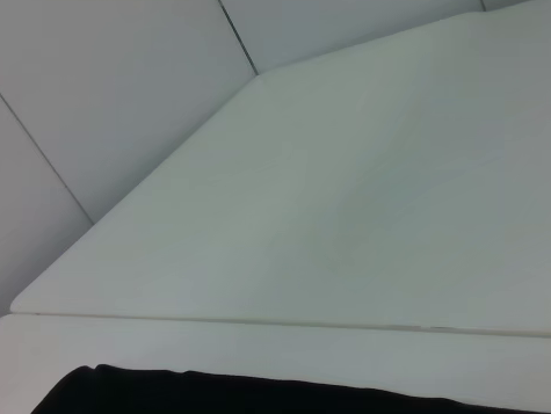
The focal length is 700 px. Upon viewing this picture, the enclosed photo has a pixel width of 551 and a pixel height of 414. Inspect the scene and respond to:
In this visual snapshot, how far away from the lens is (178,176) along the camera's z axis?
95.0cm

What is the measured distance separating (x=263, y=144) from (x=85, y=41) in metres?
0.295

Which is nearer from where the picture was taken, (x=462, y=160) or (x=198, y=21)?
(x=462, y=160)

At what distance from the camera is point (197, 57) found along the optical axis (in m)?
1.094

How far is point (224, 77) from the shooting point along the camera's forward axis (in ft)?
3.707

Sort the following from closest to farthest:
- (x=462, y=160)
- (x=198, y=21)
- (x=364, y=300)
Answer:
(x=364, y=300)
(x=462, y=160)
(x=198, y=21)

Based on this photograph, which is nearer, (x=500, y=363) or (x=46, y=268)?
(x=500, y=363)

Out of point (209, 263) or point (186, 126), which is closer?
point (209, 263)

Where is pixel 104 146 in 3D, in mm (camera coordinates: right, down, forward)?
(-241, -86, 1003)

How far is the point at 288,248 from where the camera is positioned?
0.631 m

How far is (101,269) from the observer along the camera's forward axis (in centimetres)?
80.7

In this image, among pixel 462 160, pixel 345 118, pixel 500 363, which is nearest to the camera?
pixel 500 363

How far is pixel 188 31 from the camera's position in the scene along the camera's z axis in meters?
1.077

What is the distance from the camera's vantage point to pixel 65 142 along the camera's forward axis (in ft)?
3.158

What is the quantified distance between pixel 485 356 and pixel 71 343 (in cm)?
42.3

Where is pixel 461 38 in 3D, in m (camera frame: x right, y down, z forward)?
(0.229, -0.207, 0.866)

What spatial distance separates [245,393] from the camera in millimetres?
480

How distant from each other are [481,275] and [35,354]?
451mm

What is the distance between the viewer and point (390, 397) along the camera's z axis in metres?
0.415

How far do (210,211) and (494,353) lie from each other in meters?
0.443

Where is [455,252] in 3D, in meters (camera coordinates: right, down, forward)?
(0.130, 0.033, 0.507)

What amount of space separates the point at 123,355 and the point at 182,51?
58.8 cm

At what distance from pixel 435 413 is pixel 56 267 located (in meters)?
0.614
